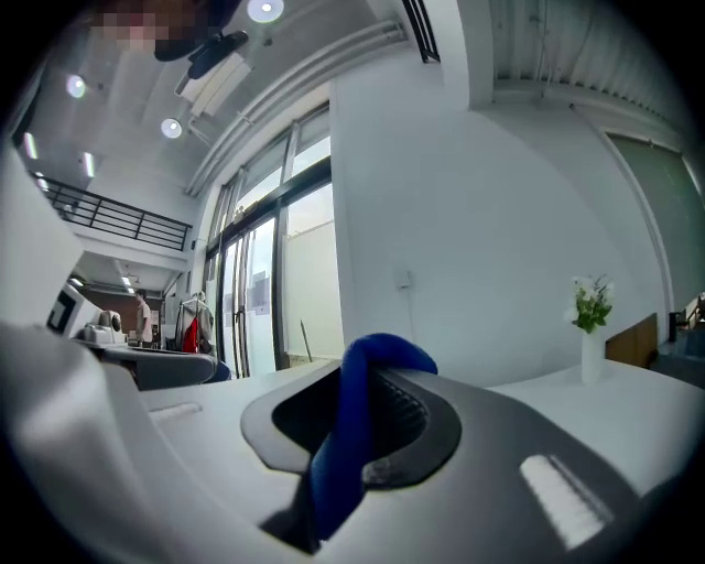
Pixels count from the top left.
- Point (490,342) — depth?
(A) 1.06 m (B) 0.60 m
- B
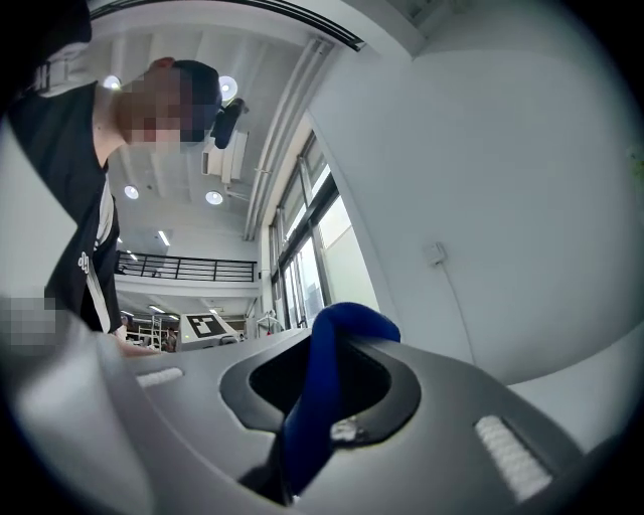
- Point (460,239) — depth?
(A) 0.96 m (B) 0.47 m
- B
